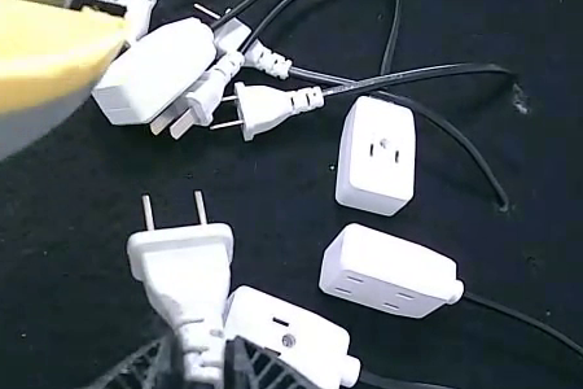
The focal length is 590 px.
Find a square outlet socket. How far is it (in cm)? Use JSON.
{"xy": [375, 157], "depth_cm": 25.1}
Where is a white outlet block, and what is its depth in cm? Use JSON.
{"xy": [390, 271], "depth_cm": 22.4}
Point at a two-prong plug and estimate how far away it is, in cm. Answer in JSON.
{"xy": [180, 263], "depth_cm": 13.0}
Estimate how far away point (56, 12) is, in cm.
11.4
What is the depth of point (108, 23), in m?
0.12
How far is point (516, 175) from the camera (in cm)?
28.7
